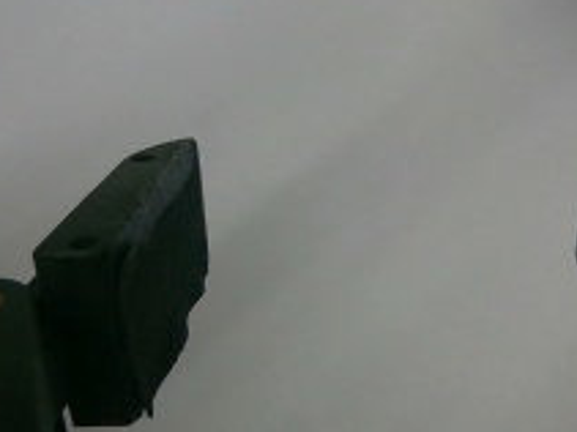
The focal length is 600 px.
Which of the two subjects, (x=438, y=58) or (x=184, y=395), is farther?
(x=438, y=58)

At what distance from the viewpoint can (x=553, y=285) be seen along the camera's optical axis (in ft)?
0.705

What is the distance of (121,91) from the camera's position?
22.6 centimetres

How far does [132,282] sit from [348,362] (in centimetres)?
14.3

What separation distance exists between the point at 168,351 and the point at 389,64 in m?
0.172

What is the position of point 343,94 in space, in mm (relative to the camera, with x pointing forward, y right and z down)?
(228, 22, -47)

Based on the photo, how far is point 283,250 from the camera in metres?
0.216

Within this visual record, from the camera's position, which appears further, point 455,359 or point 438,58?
point 438,58

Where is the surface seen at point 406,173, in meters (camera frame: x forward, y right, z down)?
(0.222, 0.045, -0.016)

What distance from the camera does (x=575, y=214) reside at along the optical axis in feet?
0.724

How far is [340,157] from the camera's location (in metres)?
0.223

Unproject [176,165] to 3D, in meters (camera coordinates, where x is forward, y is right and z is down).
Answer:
(0.099, -0.018, -0.008)

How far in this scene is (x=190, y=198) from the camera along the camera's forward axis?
10.1cm

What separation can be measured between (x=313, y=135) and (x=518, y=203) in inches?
3.27

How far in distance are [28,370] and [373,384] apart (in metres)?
0.159

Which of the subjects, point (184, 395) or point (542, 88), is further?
point (542, 88)

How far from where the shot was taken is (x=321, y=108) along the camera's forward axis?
0.745ft

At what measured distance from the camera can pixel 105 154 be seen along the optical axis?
22.1cm

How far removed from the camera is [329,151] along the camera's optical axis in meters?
0.224

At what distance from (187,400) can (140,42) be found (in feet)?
0.434

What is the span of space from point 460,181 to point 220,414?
12.0cm
